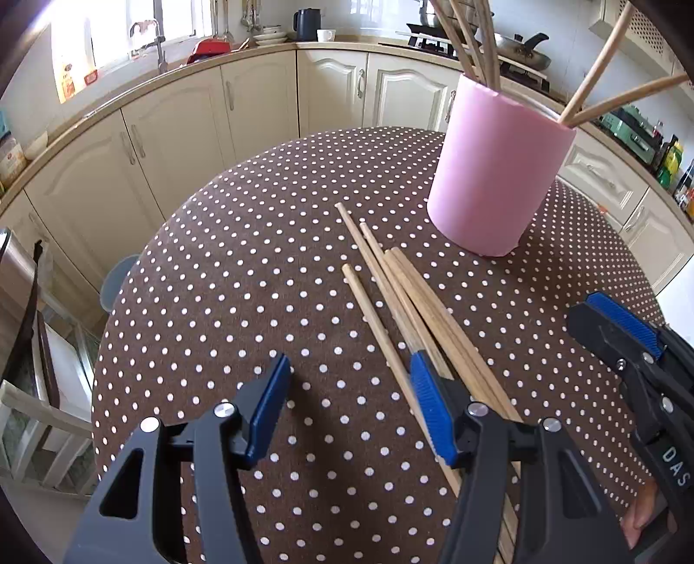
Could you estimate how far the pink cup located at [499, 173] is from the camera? ~12.3 centimeters.
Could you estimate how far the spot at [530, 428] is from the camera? ~6.3 centimeters.
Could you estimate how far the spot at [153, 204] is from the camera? ~81.2 centimeters.
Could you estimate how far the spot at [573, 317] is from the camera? ~14.4 centimeters.
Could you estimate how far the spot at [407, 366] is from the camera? ~12.7 centimeters.
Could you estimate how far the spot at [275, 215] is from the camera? ~18.5 centimeters.
